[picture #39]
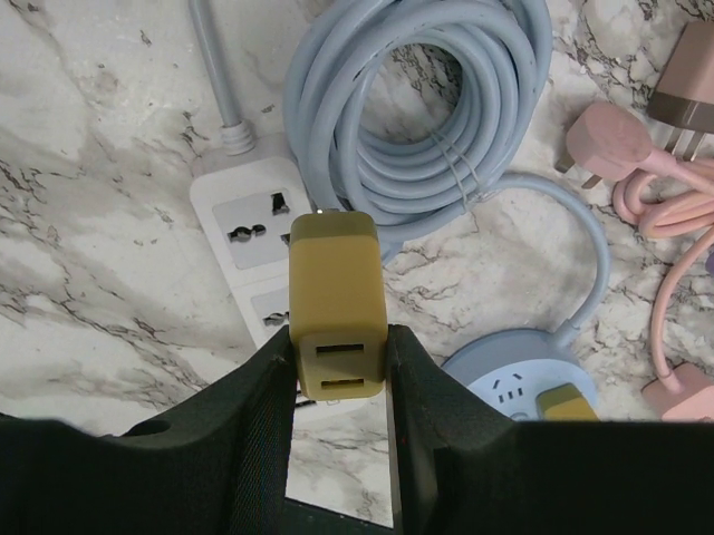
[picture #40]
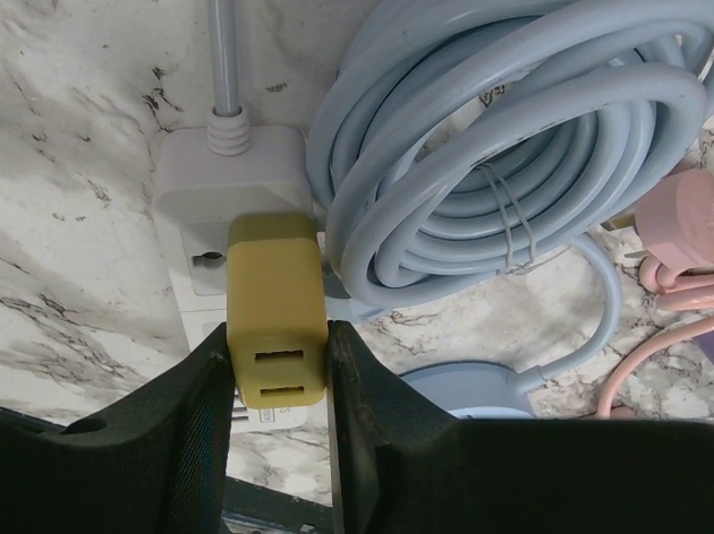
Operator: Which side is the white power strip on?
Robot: Left.
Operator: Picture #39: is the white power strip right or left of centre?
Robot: Left.
